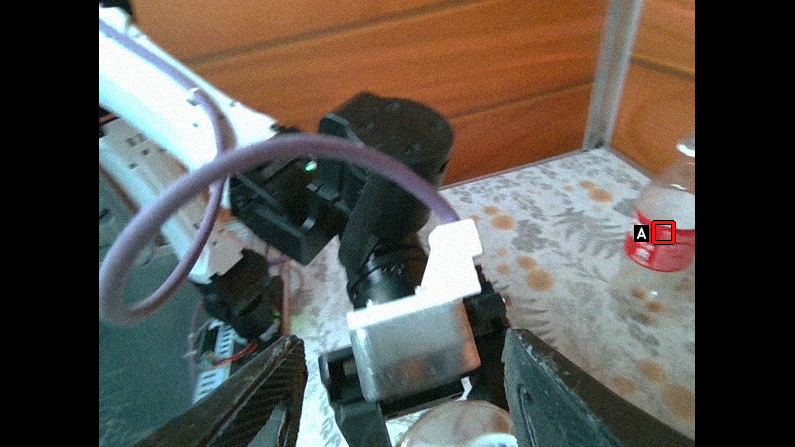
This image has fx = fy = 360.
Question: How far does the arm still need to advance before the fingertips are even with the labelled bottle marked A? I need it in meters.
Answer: 0.260 m

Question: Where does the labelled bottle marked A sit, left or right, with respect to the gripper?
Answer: right

